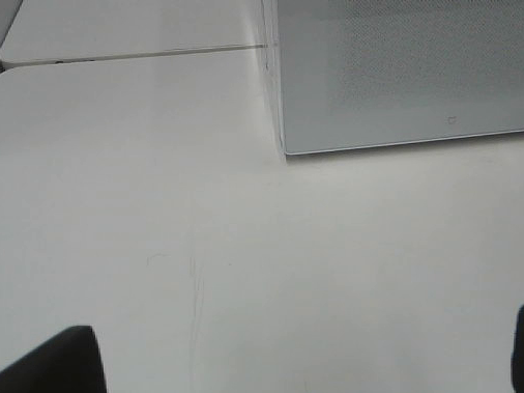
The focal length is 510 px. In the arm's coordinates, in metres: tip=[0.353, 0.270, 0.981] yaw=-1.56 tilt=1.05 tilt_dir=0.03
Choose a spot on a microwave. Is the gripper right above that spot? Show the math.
Microwave: at (366, 73)
Going straight down, the gripper lands: below the image
Offset right in the image ≈ 0.049 m
Offset up in the image ≈ 0.347 m
Image right, in the arm's axes = (cos(yaw), sin(yaw)) = (cos(-1.56), sin(-1.56)) = (0.011, -1.000)
Image up, in the arm's axes = (-sin(yaw), cos(yaw)) = (1.000, 0.011)
Move = offset right · image right + offset up · image up = 0.049 · (0.011, -1.000) + 0.347 · (1.000, 0.011) = (0.348, -0.045) m
Target = tip + move = (0.353, 0.270) + (0.348, -0.045) = (0.701, 0.225) m
Length of the move = √(0.348² + (-0.045)²) = 0.351 m
Lined up (within 0.02 m)? 0.351 ≥ 0.02, so no
